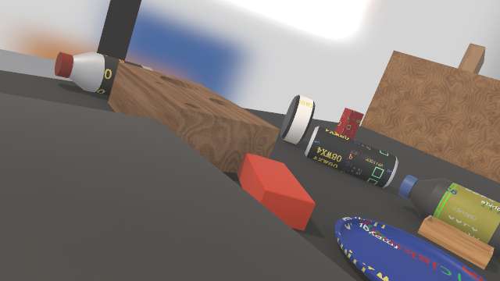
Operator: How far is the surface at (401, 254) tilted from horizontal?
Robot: around 0 deg
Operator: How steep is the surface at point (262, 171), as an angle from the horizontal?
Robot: around 0 deg
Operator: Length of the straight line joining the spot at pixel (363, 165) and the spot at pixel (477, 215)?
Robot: around 16.4 centimeters
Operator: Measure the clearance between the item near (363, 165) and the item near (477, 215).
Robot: around 3.8 centimeters
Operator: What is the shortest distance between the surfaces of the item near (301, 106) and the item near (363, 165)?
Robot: around 1.6 centimeters
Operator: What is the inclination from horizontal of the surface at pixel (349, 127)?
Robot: around 89 deg
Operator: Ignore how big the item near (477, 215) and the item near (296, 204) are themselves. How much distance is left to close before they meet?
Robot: around 19.0 centimeters
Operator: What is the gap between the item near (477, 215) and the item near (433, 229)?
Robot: around 0.7 centimeters
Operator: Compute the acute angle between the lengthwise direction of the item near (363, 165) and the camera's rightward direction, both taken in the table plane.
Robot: around 14 deg
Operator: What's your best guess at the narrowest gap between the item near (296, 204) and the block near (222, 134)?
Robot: around 0.5 centimeters
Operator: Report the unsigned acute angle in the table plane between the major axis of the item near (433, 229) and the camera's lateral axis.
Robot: around 40 deg
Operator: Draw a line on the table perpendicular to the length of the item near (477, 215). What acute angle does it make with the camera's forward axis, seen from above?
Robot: around 42 deg
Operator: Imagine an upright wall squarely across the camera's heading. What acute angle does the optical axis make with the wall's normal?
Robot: around 12 deg
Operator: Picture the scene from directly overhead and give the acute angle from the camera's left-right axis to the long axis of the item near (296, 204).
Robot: around 79 deg
